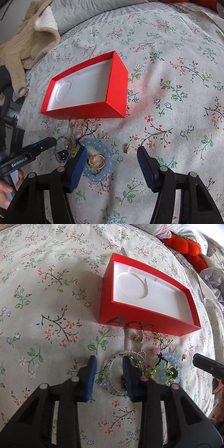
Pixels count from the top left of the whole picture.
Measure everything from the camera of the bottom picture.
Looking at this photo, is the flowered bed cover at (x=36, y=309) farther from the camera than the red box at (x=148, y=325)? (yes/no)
no
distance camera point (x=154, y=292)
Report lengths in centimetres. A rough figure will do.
Point (x=154, y=292) sits about 15 centimetres away.
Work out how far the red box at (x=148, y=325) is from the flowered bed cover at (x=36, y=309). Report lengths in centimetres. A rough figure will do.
~16 centimetres
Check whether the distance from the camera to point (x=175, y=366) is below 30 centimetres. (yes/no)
yes
